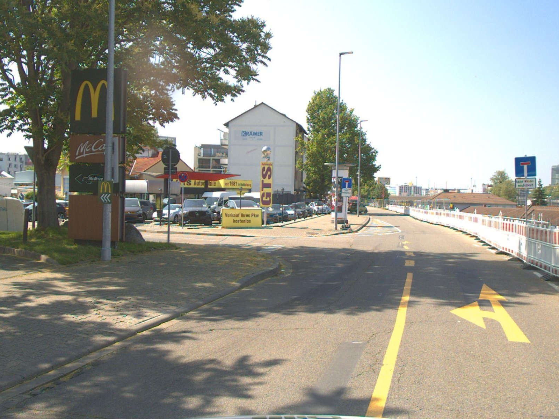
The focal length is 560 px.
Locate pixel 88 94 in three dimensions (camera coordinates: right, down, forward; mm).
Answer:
(-4858, -2792, 14238)

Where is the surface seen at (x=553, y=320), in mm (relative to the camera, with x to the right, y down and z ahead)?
(3786, 1468, 7897)

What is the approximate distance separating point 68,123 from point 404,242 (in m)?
14.2

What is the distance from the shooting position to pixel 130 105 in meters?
17.4

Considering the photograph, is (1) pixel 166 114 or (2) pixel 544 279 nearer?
(2) pixel 544 279

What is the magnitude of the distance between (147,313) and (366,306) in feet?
11.2

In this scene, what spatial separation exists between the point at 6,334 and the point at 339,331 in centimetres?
396

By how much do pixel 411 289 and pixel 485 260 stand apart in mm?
6369

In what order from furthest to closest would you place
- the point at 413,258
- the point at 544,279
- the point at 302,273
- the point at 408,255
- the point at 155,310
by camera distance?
the point at 408,255 > the point at 413,258 > the point at 302,273 > the point at 544,279 > the point at 155,310

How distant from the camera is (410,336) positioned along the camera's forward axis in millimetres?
7063

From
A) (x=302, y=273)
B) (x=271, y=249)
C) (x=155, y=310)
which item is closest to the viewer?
(x=155, y=310)

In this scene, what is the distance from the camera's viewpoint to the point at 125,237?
1440 cm

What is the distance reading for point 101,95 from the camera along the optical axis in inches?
557

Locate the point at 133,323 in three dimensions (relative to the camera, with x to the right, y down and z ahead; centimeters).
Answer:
(-188, 141, 727)

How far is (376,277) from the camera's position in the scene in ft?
40.4

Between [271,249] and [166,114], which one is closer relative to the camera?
[166,114]

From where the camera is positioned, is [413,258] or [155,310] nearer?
[155,310]

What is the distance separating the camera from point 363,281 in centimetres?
1174

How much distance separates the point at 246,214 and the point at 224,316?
991 inches

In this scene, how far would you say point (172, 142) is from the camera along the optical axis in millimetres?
20747

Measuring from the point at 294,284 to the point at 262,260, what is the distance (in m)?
3.06

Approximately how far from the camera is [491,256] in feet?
57.3

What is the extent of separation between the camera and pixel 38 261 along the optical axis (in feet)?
39.4
